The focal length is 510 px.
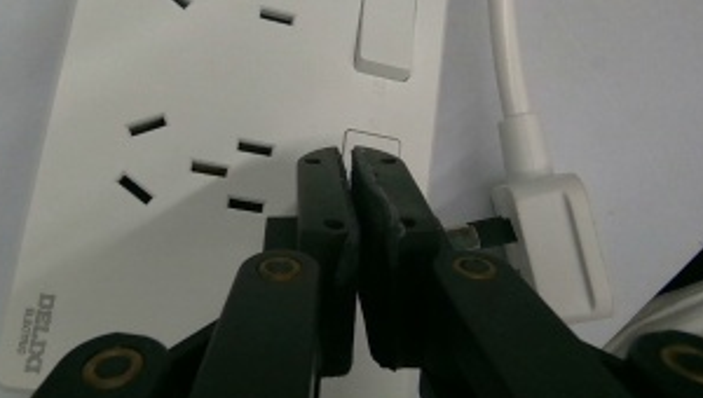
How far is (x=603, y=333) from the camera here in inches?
6.24

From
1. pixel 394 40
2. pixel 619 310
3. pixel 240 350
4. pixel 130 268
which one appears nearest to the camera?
pixel 240 350

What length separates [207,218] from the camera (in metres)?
0.105

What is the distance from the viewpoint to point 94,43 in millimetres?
101

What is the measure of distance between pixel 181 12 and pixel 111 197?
1.70 inches

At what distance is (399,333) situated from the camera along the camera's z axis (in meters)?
0.077

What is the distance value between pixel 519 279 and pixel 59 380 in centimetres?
5.8

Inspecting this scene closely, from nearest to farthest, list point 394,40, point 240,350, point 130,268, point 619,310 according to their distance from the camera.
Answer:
point 240,350, point 130,268, point 394,40, point 619,310

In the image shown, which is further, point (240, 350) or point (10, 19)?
point (10, 19)

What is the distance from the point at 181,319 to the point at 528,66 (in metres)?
0.126

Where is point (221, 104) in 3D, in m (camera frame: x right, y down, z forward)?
(-0.028, -0.021, 0.108)

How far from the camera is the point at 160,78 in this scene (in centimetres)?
10.5

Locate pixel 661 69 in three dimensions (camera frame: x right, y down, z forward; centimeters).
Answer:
(10.4, -4.4, 17.8)

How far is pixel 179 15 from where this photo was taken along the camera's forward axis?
107 mm

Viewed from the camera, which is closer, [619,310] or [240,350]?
[240,350]

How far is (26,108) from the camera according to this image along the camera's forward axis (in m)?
0.117

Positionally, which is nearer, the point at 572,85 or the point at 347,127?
the point at 347,127

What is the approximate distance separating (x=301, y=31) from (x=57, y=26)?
6.3cm

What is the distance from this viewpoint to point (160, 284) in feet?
0.329

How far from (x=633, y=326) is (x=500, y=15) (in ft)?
0.338

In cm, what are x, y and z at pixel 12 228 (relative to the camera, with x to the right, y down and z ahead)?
(-8.0, 0.7, 11.4)

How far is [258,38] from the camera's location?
112 mm

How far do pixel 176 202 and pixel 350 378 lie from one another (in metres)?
0.051
